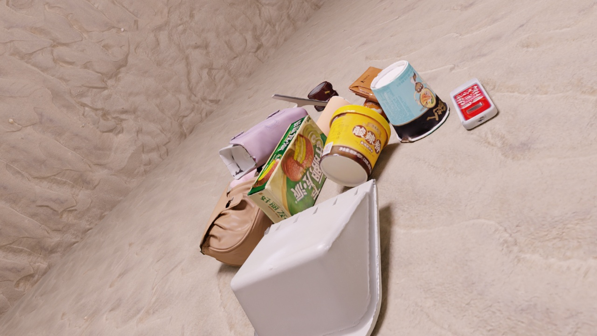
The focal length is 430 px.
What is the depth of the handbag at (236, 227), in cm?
91.0
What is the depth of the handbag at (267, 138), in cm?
101.7
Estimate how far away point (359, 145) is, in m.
0.74
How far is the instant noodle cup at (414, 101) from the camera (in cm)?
78.4
